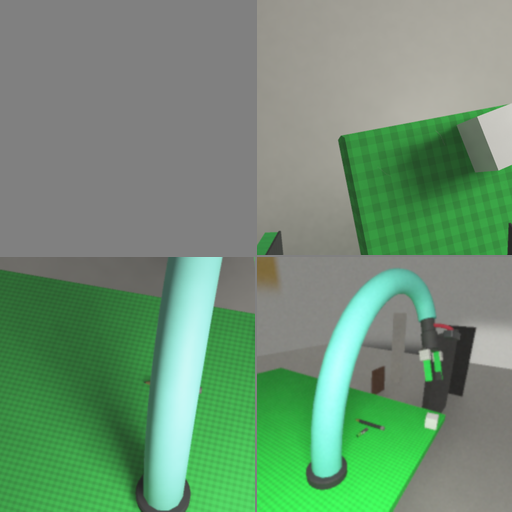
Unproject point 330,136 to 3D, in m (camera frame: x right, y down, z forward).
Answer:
(-0.140, 0.024, 1.054)

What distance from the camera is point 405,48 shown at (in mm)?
1128

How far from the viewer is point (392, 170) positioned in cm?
26.8

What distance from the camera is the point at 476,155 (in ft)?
0.875

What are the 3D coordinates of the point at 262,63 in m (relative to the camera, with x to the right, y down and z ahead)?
(-0.314, -0.165, 1.048)

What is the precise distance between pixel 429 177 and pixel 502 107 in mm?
67

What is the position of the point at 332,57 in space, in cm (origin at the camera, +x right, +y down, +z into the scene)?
(-14.0, -18.9, 108.5)

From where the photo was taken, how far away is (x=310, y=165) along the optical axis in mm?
1034

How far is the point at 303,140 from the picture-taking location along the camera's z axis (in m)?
1.040

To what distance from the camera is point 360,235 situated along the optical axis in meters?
0.263

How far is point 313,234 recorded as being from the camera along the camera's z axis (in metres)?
1.012

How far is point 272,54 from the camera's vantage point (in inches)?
41.59

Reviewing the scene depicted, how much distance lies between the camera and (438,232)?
26.8 cm
